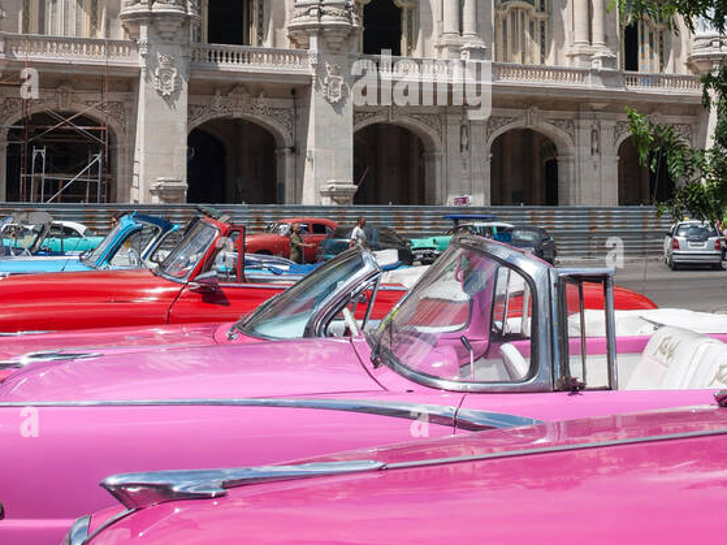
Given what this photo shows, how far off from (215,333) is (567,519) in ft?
15.0

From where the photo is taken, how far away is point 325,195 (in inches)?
1262

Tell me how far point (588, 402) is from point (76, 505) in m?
1.92

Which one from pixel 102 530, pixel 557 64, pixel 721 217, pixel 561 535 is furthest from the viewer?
pixel 557 64

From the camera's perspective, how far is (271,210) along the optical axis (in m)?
29.2

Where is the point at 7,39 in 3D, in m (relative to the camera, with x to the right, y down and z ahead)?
(-9.69, -6.35, 29.97)

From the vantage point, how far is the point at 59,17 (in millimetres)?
32117

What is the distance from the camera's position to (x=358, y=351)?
505 cm

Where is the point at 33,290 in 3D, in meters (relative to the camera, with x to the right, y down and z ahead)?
(-2.46, 0.12, 8.43)

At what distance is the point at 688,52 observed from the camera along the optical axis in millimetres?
38897

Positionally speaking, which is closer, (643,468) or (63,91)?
(643,468)

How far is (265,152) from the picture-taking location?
36380mm

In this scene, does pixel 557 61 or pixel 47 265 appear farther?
pixel 557 61

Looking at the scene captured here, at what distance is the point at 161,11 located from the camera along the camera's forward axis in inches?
1184

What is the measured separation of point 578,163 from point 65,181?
16.6m

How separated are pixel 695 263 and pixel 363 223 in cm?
993

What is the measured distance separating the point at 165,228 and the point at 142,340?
3251 mm

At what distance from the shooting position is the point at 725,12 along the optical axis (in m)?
13.3

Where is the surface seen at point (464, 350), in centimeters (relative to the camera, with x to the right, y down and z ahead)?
(41, 31, 448)

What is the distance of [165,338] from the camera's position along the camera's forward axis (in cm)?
662

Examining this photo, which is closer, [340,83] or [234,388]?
[234,388]

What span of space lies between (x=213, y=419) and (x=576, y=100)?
110 feet

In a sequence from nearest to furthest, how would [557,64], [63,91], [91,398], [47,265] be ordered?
[91,398] → [47,265] → [63,91] → [557,64]
